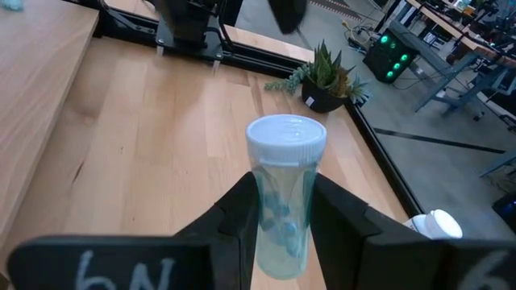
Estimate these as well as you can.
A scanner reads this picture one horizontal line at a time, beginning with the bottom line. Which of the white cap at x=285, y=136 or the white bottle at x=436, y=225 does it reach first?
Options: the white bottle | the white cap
the white bottle
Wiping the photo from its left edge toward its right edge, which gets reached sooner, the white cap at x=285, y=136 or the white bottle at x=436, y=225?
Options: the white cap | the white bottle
the white cap
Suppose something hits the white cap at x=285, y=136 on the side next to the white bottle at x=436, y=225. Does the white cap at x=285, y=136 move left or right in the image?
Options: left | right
left
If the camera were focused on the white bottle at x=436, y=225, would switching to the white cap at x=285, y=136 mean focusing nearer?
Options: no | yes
yes
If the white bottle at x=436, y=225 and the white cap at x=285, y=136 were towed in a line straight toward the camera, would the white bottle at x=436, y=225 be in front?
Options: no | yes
no
